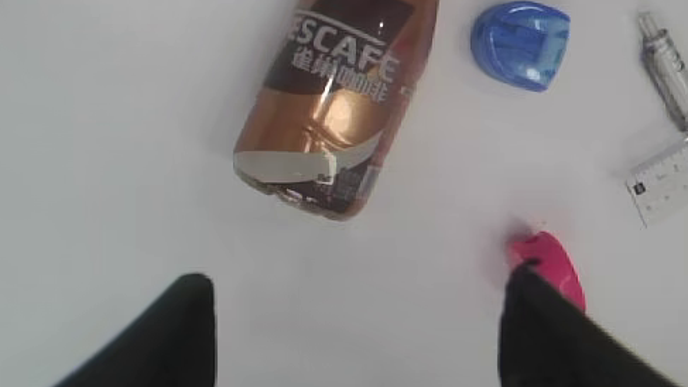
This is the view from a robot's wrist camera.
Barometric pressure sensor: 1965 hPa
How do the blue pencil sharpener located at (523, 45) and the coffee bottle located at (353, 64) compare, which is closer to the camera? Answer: The coffee bottle.
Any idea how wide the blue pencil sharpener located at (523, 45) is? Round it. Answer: About 0.04 m.
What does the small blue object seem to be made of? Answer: It seems to be made of translucent plastic.
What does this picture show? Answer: A gripper's two dark fingers reach over a white surface holding a bottle of Nescafe coffee, a small blue item, a bright pink item, a clear pen-like item and part of a ruler.
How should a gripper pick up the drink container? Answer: Grip its sides gently, without squeezing hard.
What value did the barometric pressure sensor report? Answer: The barometric pressure sensor reported 1965 hPa.
